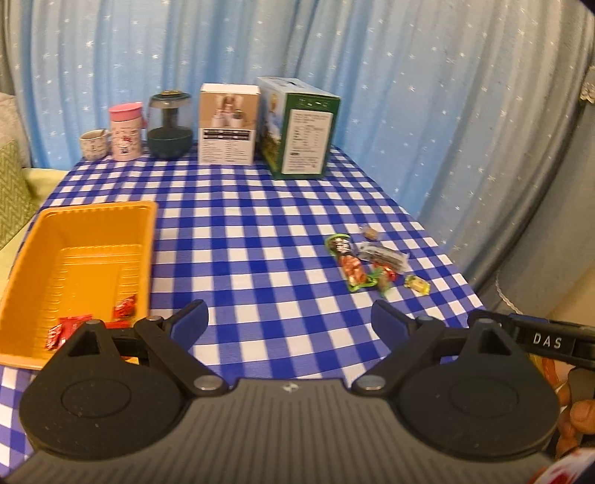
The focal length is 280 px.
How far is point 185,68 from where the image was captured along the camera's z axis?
29.57 inches

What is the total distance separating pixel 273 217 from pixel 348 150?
586 millimetres

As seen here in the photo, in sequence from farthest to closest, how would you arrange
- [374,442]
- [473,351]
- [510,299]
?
[510,299], [473,351], [374,442]

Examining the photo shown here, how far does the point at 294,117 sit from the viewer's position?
1.791 ft

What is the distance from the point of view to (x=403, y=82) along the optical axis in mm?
786

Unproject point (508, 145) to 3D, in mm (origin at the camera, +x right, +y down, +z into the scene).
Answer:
(896, -370, 831)

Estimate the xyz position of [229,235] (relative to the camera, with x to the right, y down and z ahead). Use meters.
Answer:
(-0.102, 0.001, 0.461)

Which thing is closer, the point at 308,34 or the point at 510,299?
the point at 308,34

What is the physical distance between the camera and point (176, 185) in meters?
0.556

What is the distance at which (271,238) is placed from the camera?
47.5 cm

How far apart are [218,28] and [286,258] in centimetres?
79.3

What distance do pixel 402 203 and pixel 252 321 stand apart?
3.201 ft

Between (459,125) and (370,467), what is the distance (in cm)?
117.2

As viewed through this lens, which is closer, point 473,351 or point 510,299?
point 473,351

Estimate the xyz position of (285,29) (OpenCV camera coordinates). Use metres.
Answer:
(-0.015, -0.612, 0.664)

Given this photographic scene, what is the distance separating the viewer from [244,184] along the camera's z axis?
59.3cm

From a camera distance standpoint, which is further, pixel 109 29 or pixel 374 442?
pixel 109 29

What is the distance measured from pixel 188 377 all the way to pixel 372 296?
1.251ft

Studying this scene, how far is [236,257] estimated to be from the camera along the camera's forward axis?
425 mm

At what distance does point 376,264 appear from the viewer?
44.7 cm

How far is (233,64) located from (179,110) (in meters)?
0.337

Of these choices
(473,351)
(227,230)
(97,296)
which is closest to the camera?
(473,351)

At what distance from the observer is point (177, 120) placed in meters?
0.613
